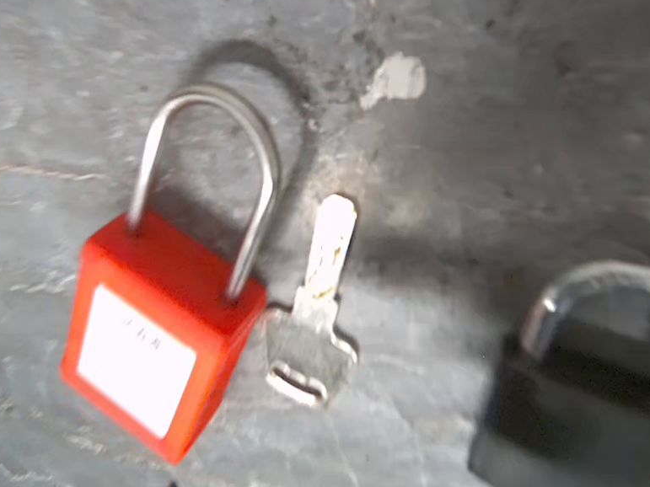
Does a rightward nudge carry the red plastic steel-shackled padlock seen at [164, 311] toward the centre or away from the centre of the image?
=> Toward the centre
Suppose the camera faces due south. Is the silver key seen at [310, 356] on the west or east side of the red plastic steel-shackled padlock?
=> West
